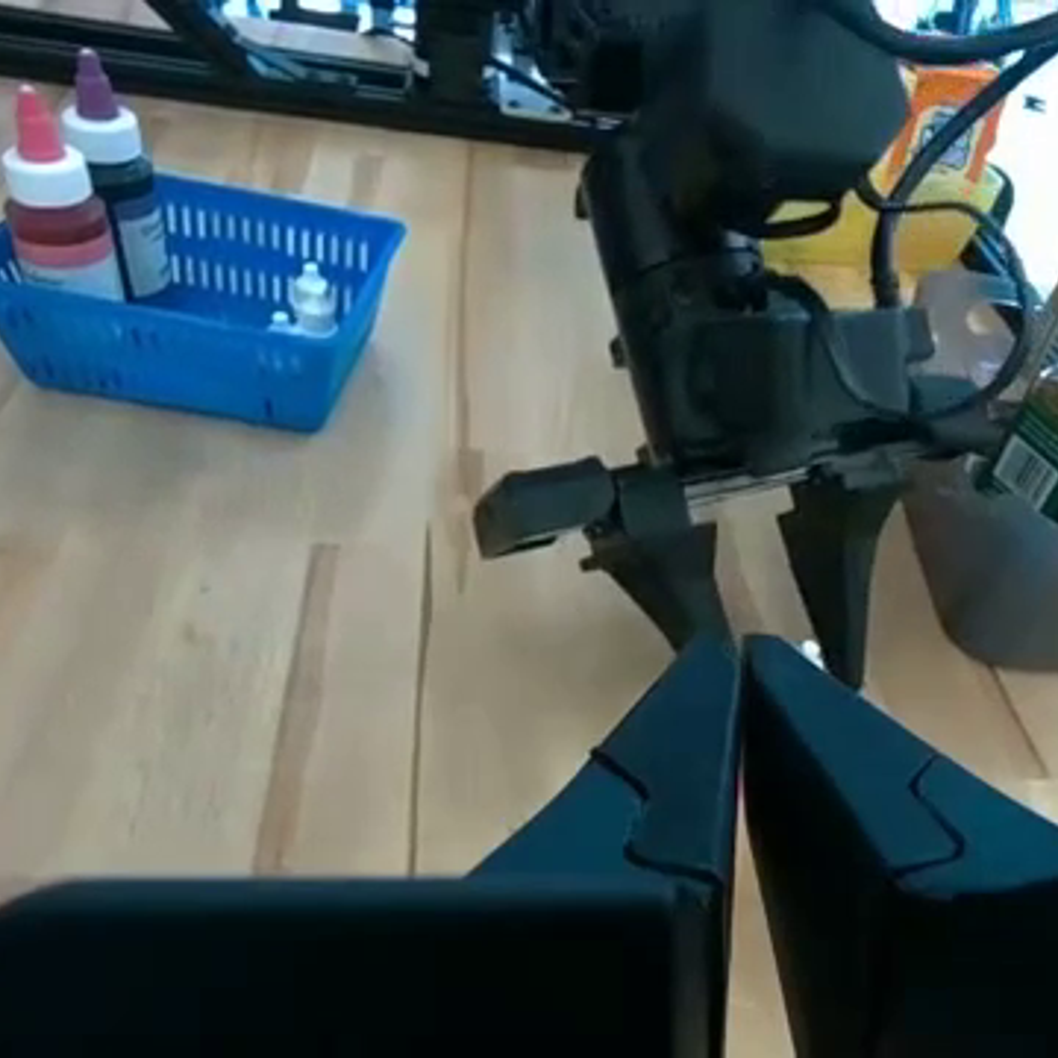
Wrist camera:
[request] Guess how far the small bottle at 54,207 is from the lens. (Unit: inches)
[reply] 14.1in.
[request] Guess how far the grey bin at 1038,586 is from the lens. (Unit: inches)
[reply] 14.2in.
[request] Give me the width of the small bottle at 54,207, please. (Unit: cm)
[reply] 3.2cm.
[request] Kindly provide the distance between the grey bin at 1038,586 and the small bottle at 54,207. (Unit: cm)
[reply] 39.8cm.
